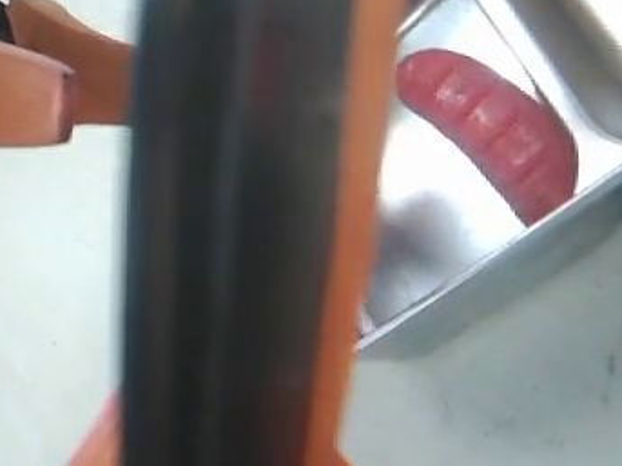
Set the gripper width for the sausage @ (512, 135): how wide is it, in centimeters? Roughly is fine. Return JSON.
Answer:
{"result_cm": 3}
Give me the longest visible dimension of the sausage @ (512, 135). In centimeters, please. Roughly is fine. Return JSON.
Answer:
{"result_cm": 7}
